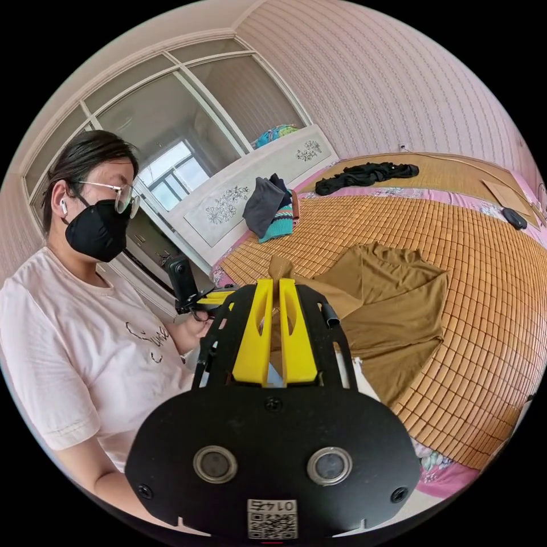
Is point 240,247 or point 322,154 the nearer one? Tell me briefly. Of point 240,247 and point 322,154, the one in front from the camera's view is point 240,247.
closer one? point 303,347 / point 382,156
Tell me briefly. The nearer to the camera, of point 303,347 and point 382,156, is point 303,347.
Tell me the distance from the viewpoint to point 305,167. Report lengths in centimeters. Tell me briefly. Measured from the camera, point 305,167 is 131.8 cm away.
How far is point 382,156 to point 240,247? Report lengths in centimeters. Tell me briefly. As the crow flies, point 382,156 to point 240,247 is 151.0 cm.
